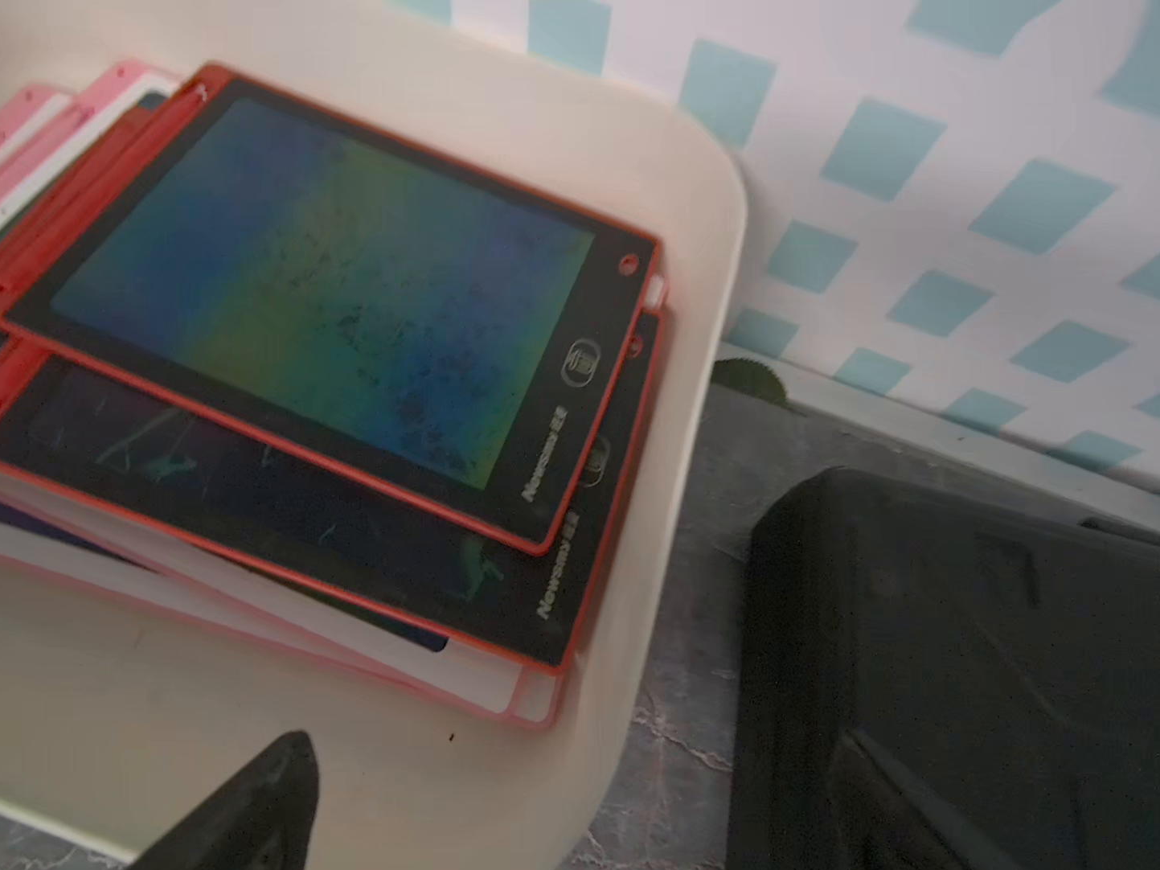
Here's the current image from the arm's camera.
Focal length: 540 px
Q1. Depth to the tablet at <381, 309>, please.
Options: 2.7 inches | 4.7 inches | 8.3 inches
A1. 8.3 inches

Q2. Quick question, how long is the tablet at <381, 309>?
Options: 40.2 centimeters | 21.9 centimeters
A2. 21.9 centimeters

